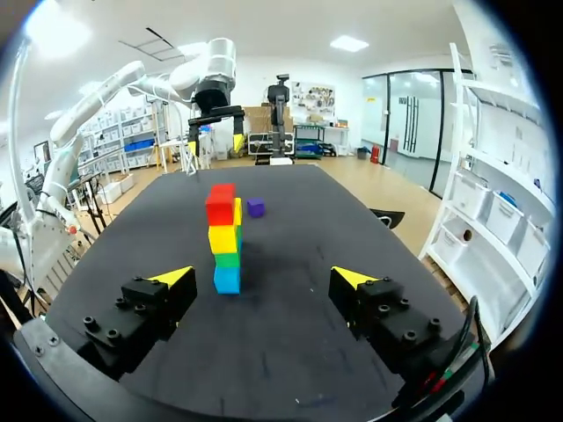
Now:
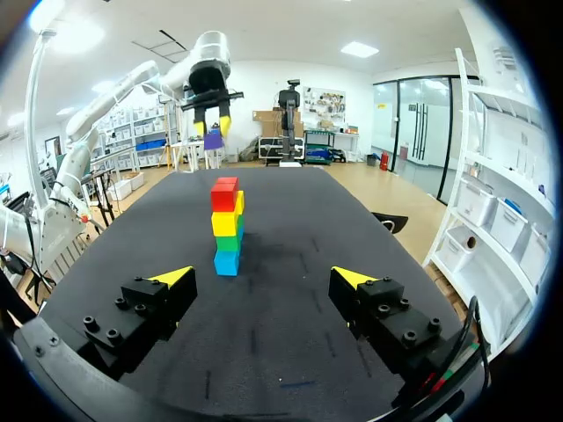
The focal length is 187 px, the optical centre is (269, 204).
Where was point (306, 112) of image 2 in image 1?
[295, 106]
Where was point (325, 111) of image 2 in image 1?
[315, 105]
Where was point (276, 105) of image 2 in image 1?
[265, 100]
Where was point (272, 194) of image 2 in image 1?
[268, 196]
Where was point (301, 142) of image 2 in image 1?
[291, 137]
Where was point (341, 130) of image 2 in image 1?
[331, 124]
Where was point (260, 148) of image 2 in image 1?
[250, 144]
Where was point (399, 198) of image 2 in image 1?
[392, 191]
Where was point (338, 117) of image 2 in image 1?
[327, 111]
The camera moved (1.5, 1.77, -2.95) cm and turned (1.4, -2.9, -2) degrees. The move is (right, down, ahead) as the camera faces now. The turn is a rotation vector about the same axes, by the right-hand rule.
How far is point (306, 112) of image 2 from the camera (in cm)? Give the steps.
Match in image 1: (295, 106)
Lens distortion: too large to triangulate
Estimated depth ≈ 414.1 cm
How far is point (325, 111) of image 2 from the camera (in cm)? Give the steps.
Match in image 1: (315, 105)
Lens distortion: too large to triangulate
Estimated depth ≈ 414.7 cm
